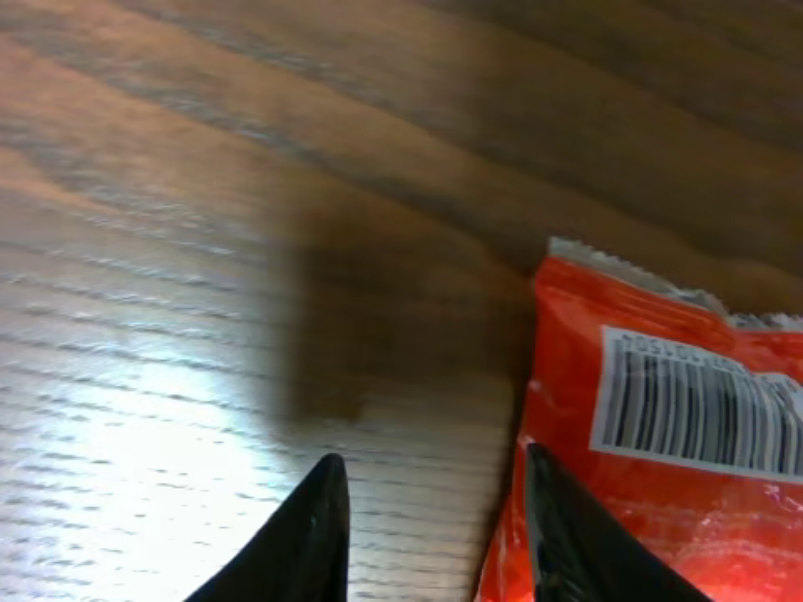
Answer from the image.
Prompt: Does moving the red pouch to the image centre require decreasing its x-coordinate?
Response: yes

Prompt: Which direction, left or right, do you sweep the red pouch to get it closer to the gripper, as the camera sees it?
Response: left

